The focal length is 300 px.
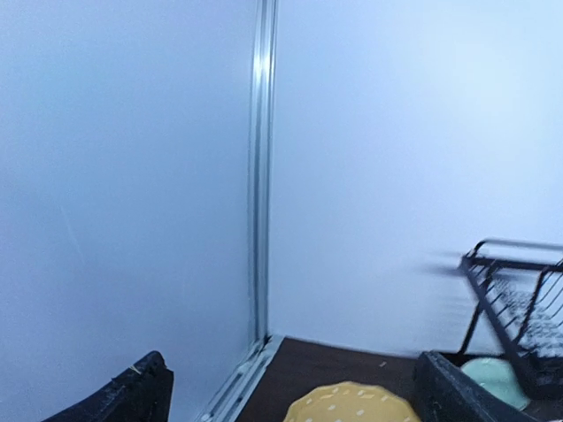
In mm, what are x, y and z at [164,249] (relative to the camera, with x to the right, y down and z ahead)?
(-133, 43, 318)

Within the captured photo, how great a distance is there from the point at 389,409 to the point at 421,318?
195 millimetres

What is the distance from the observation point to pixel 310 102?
0.481 metres

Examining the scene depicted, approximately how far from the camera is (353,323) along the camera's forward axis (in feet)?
1.743

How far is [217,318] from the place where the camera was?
42.7 centimetres

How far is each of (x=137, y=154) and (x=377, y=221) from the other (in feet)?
1.237

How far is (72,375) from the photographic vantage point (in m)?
0.189

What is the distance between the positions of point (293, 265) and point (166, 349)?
0.293 m

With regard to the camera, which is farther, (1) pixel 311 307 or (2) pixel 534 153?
(1) pixel 311 307

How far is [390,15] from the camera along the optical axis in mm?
400

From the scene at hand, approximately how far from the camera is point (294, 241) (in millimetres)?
540

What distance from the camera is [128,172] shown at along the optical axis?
0.261 meters

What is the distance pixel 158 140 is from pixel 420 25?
1.430 ft

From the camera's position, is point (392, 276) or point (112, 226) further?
point (392, 276)

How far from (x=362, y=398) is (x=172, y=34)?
540 mm

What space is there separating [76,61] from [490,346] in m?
0.691

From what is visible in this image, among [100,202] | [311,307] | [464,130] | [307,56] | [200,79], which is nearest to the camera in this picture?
[100,202]

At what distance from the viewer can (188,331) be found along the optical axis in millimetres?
358

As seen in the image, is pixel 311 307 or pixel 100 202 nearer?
pixel 100 202

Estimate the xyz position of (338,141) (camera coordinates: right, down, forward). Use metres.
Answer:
(0.094, -0.115, 0.478)

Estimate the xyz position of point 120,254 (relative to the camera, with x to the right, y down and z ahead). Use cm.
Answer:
(-15.5, 4.1, 25.7)

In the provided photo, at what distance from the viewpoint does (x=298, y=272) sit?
0.549 metres

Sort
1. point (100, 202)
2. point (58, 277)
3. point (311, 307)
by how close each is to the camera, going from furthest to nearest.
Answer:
point (311, 307) → point (100, 202) → point (58, 277)
